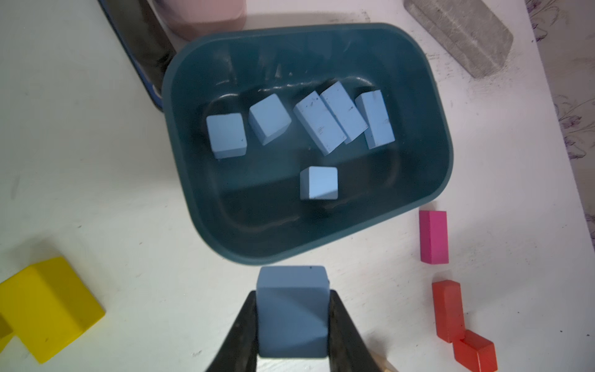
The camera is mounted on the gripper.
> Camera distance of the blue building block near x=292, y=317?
The picture puts the blue building block near x=292, y=317 at a depth of 84 millimetres.
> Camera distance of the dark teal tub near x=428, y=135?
Seen from the camera, the dark teal tub near x=428, y=135 lies at a depth of 226 millimetres.
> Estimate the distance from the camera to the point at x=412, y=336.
The point at x=412, y=336 sits 248 millimetres from the camera.
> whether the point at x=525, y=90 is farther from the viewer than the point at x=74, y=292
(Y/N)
Y
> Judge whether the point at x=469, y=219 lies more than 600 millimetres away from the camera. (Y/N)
N
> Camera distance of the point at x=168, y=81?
The z-distance from the camera to the point at x=168, y=81 is 144 millimetres.
